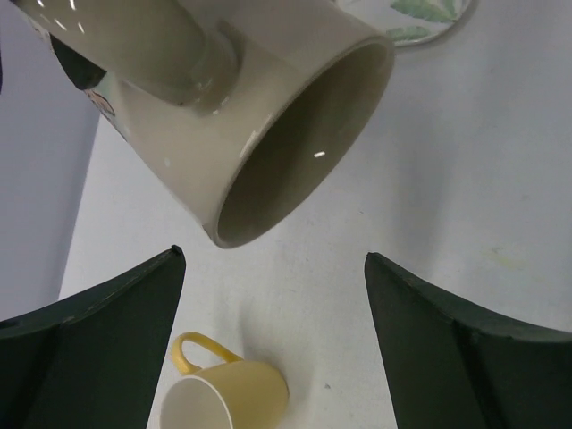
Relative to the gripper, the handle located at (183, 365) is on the left.
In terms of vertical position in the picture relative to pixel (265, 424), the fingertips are further up.
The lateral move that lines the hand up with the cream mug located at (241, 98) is 0.8 centimetres left.
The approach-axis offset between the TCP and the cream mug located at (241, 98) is 1.7 centimetres.
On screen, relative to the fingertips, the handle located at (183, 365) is lower.
